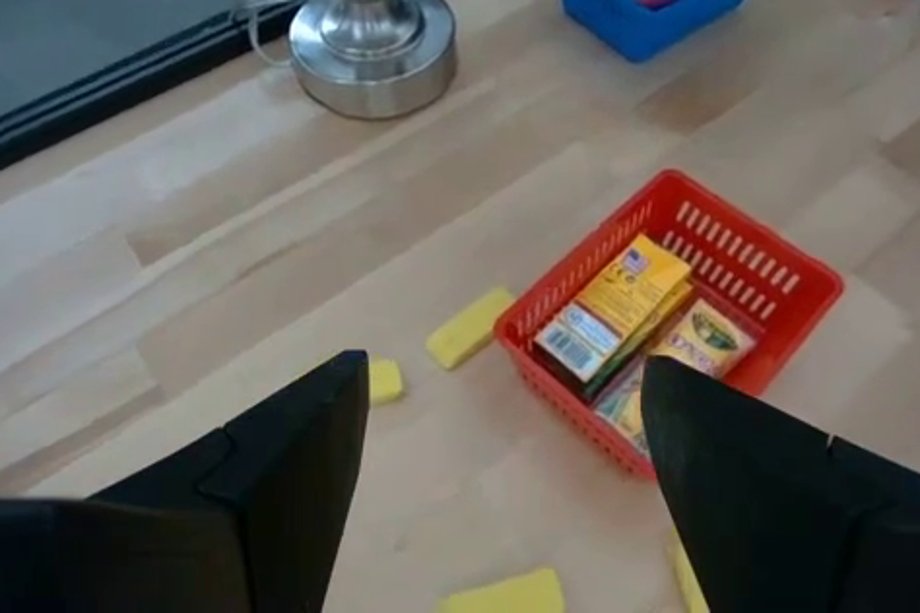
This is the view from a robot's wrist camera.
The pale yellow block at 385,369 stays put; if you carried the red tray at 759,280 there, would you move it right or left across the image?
Left
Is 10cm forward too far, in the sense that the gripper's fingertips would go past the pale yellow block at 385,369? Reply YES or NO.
NO
